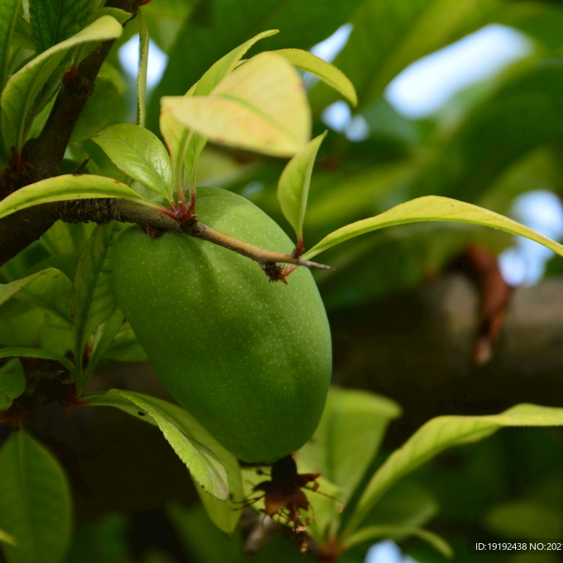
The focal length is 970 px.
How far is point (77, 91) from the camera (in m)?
0.302
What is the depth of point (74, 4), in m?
0.289
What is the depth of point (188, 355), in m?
0.289
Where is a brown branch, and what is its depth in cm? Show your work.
Pixel: (170, 224)
Endpoints: (61, 204), (331, 268)
Size in pixels = √((331 - 61)² + (268 - 204)²) = 277 px
Real size ≈ 7.9 cm
Distance = focal length · real size / size in pixels = 970 · 7.9 / 277 = 27.7 cm
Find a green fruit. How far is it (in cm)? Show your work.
Pixel: (230, 327)
Endpoints: (171, 234), (298, 447)
Size in pixels = √((298 - 171)² + (447 - 234)²) = 248 px
Real size ≈ 7.5 cm
Distance = focal length · real size / size in pixels = 970 · 7.5 / 248 = 29.3 cm
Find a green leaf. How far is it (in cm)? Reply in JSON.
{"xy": [450, 213], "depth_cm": 27.0}
